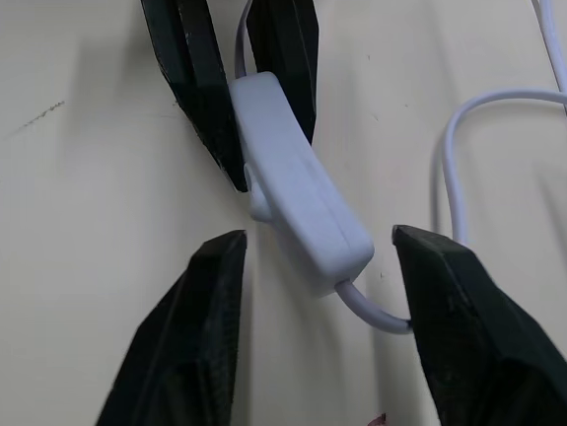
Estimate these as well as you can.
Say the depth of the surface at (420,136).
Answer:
0.170 m from the camera.
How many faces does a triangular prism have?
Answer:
Five faces.
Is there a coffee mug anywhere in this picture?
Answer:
No, there isn't.
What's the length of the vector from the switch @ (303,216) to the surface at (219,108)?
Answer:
My estimate is 0.035 m.
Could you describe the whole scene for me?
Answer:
A slim white box with a cord coming out of its end is held between black gripper fingers at the top of the view. Two more dark fingers reach in from the bottom, on either side of the box. Behind them is a pale, plain surface with a few small marks and a loop of white cable on the right.
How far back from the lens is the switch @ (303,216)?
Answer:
0.090 m from the camera.
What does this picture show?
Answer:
It shows black gripper fingers around a small white corded device, above a pale surface.
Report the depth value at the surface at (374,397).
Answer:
It's roughly 0.126 m from the lens.
